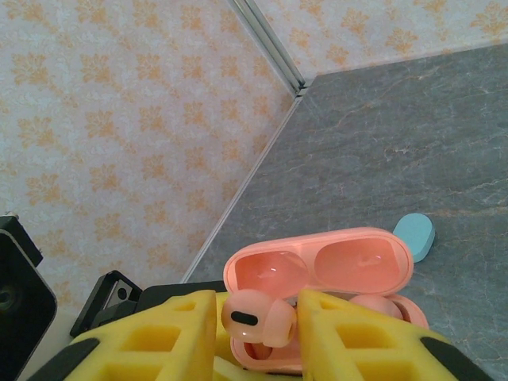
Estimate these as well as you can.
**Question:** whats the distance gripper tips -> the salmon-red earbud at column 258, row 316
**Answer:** 0.003 metres

